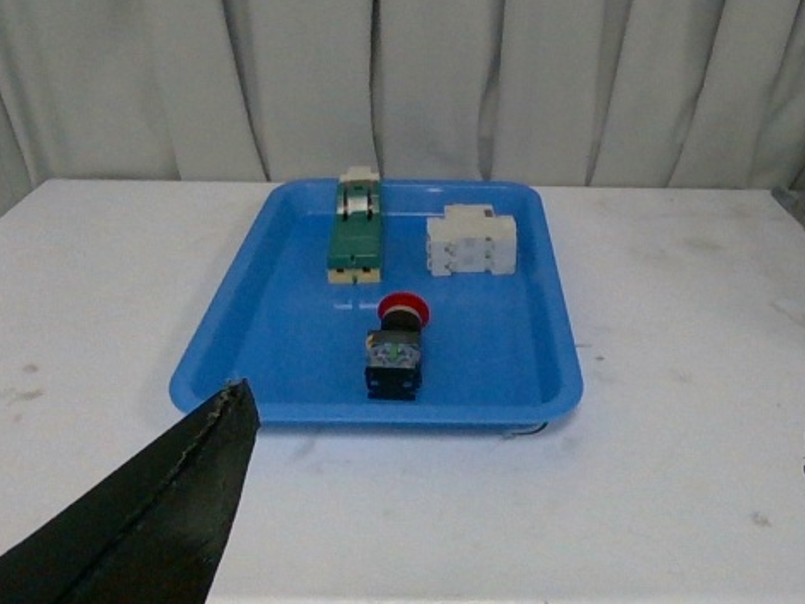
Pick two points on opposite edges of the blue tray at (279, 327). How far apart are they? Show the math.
Real size ≈ 26.3 cm
Opposite edges: (214, 299), (564, 307)
Size in the image = √((564 − 214)² + (307 − 299)²) = 350 px
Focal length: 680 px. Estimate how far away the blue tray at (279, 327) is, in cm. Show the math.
Distance = focal length × real size / size in the image = 680 × 26.3 / 350 = 51.1 cm
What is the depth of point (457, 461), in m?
0.42
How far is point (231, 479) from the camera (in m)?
0.09
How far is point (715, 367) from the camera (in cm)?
50.2
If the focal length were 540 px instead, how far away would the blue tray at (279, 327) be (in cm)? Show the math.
Distance = focal length × real size / size in the image = 540 × 26.3 / 350 = 40.6 cm
